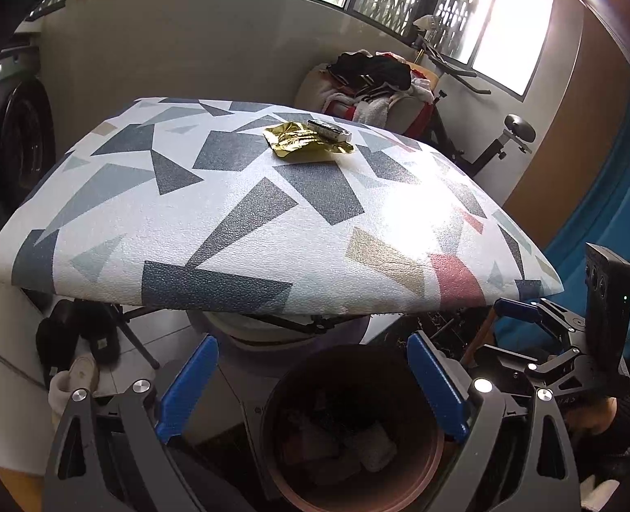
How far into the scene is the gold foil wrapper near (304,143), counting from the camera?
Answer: ~34.7 centimetres.
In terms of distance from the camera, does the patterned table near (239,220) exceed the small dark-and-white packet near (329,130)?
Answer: No.
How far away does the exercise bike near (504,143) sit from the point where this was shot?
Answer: ~99.4 centimetres.
